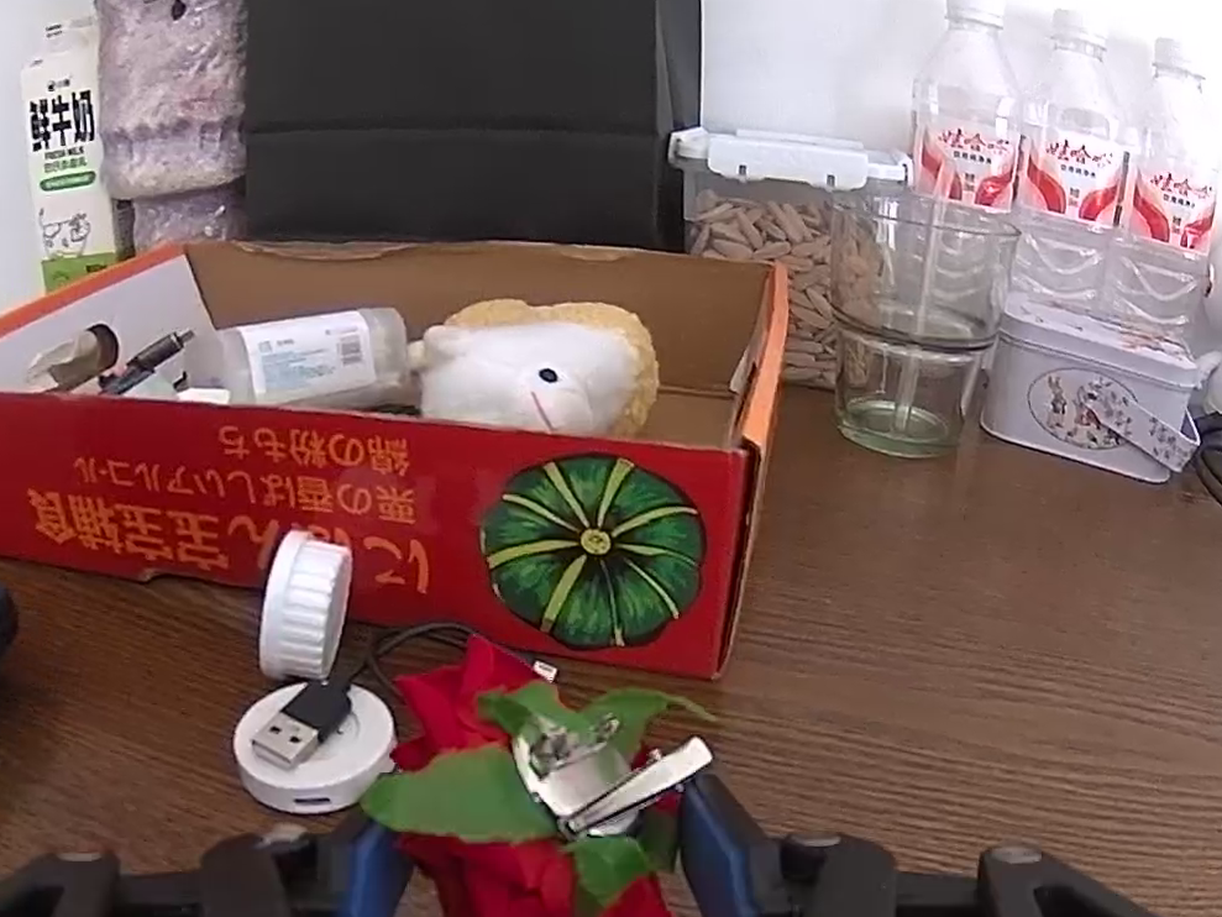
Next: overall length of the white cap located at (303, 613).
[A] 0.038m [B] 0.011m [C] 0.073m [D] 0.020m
A
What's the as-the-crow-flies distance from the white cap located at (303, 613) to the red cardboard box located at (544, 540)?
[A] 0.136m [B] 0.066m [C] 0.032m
B
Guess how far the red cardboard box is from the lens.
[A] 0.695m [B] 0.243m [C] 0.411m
B
